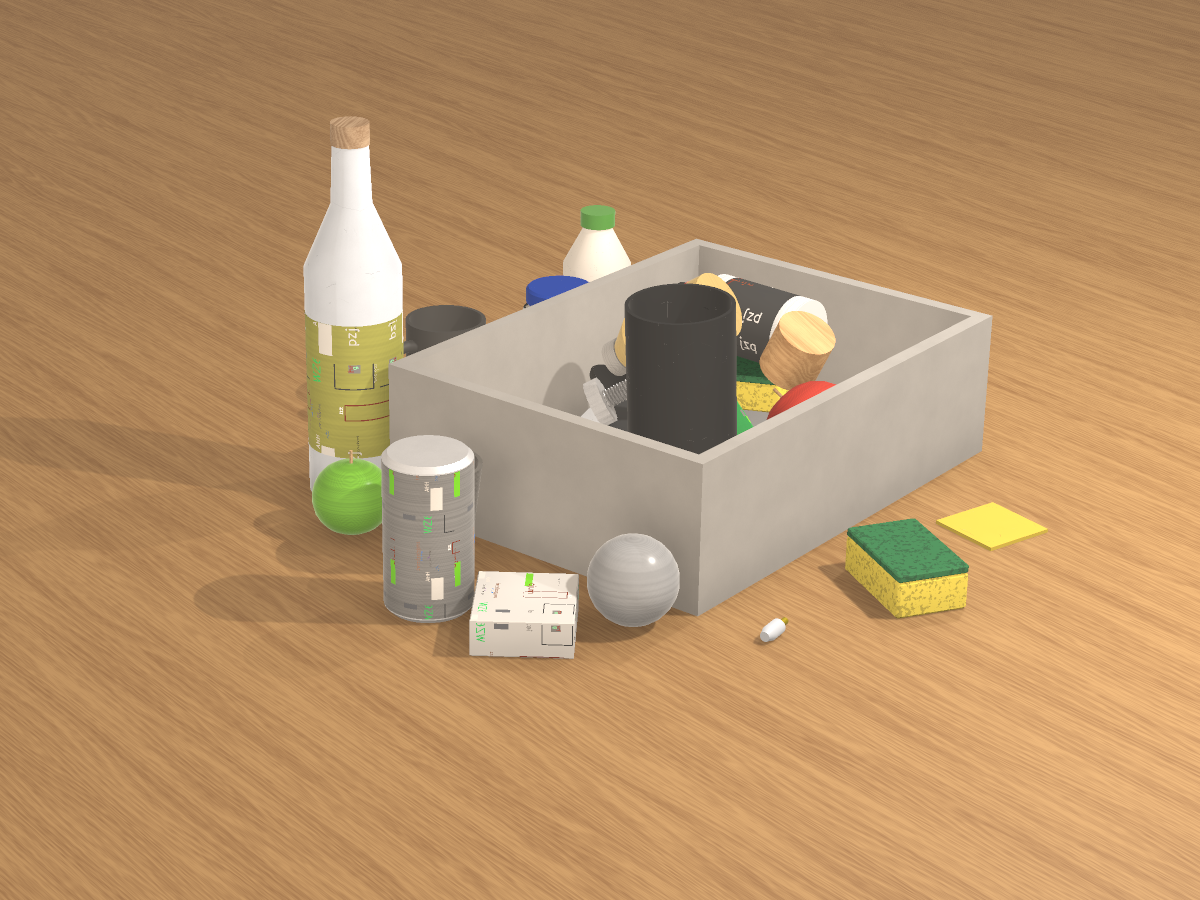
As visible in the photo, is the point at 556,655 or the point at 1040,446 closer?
the point at 556,655

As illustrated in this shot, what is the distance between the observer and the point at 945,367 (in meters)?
2.11

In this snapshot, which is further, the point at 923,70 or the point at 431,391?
the point at 923,70

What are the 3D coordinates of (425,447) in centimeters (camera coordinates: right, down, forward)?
(-12.4, -0.2, 188.0)

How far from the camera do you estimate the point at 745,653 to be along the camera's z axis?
1.86m

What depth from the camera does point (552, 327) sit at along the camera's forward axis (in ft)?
7.12

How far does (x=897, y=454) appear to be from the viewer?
2.09 m

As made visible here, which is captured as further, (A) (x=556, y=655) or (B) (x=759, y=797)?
(A) (x=556, y=655)

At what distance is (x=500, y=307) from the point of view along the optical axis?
8.215ft

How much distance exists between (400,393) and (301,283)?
55.1cm

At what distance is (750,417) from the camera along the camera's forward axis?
7.336ft

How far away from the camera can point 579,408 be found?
2.23m

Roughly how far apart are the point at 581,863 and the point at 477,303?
39.20 inches

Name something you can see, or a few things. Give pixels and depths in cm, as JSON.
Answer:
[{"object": "sponge", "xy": [906, 568], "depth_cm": 191.0}, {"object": "bottle", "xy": [350, 312], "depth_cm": 201.8}]

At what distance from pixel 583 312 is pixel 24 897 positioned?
2.660 feet

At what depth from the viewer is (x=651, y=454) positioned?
1892mm

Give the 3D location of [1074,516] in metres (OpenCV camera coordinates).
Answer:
(0.374, 0.052, 2.084)

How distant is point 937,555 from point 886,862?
373 millimetres
